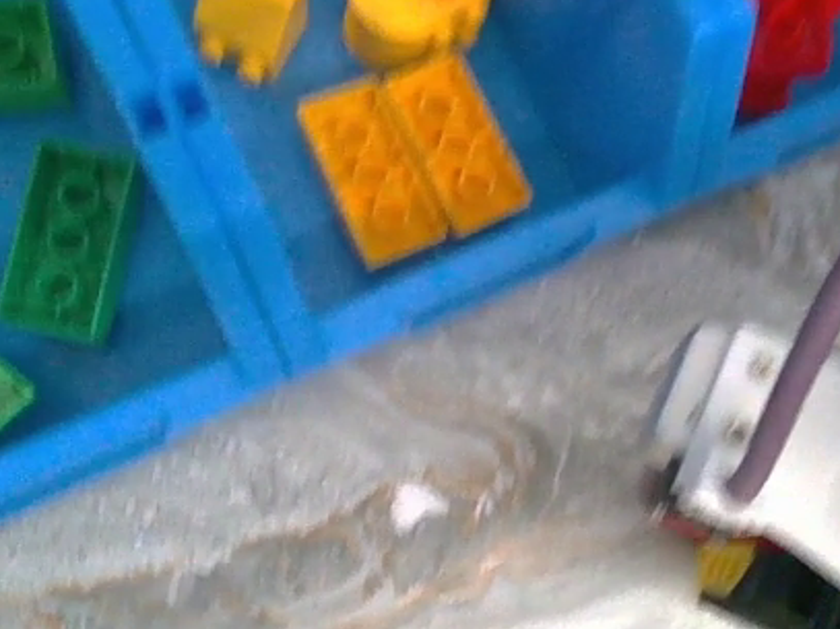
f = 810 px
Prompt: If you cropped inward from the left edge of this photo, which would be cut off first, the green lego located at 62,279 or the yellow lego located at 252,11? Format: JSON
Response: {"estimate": "the green lego"}

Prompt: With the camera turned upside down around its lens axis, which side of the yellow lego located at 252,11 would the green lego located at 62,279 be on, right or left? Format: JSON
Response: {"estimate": "right"}

